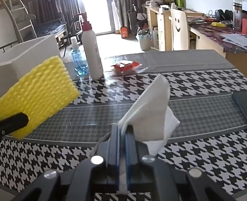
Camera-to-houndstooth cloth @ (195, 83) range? 37.4 centimetres
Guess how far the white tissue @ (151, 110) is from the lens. 11.8 centimetres
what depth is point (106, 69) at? 49.3 centimetres
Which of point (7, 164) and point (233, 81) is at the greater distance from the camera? point (233, 81)
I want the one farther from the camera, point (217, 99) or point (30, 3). point (30, 3)
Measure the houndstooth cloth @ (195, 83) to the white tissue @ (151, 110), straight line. 31.3 centimetres
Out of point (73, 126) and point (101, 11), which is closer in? point (73, 126)
